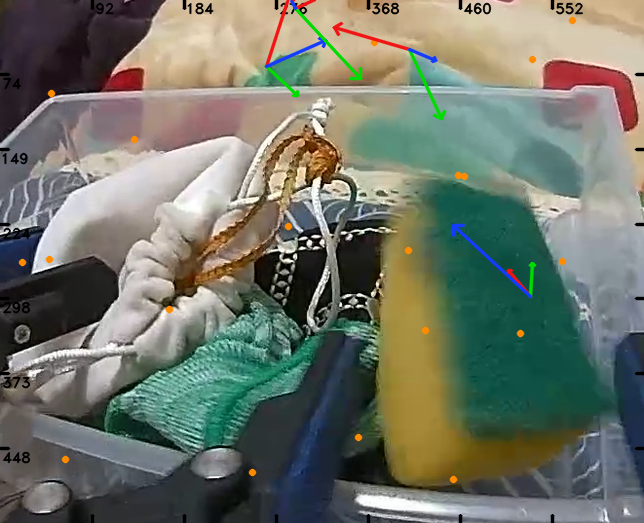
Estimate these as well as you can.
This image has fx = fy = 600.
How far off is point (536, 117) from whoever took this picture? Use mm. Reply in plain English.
Depth: 206 mm.
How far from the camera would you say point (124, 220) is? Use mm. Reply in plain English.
Around 183 mm.
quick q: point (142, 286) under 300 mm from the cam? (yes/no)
Yes
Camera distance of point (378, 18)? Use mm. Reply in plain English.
Depth: 593 mm.
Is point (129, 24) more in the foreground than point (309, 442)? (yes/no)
No
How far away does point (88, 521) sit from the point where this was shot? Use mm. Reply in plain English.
Looks like 79 mm.
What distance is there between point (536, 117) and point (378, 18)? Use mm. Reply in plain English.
Approximately 437 mm.
